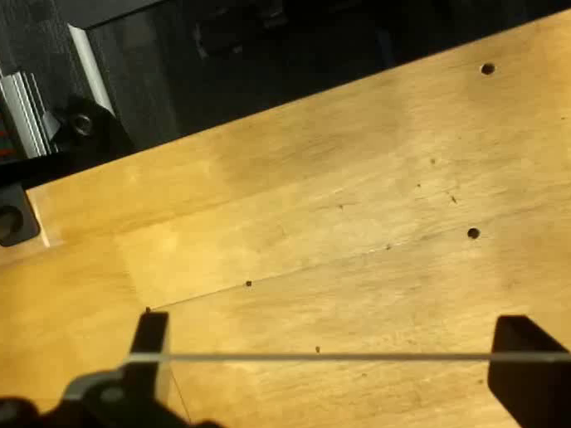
What's the distance from my viewpoint to the dark pole at (x=17, y=221) in inches? Tell me briefly. Answer: Around 21.9 in.
Which is further into the scene, pixel (x=272, y=40) or pixel (x=543, y=194)? Answer in a sentence. Answer: Pixel (x=272, y=40) is the farther one.
Depth reading at pixel (x=531, y=4) in inches? Answer in a sentence. Answer: The depth is 47.4 in.
What is the distance between the camera and pixel (x=56, y=121) in inches? Tell me briefly. Answer: Somewhere near 50.4 in.
Could you work out the distance between pixel (x=272, y=40) and pixel (x=326, y=270) in inches? Tell me briefly. Answer: Close to 31.8 in.
between pixel (x=324, y=338) and pixel (x=352, y=46) which is further from camera
Tell me briefly. Answer: Farther: pixel (x=352, y=46)
Give me the range from the camera to pixel (x=326, y=270). Give it in inches. Tell me briefly. Answer: Somewhere near 21.5 in.
I want to know how far the dark pole at (x=17, y=221) is from pixel (x=531, y=4). Give it in inches. Tell me briefly. Answer: ~40.6 in
